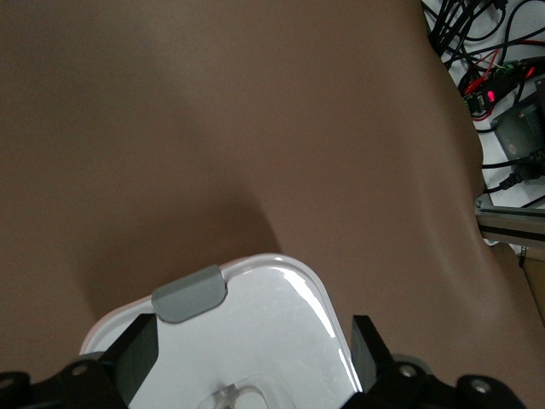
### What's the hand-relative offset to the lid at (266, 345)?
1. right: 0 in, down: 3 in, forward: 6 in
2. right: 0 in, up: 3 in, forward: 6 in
1. right: 0 in, down: 3 in, forward: 6 in

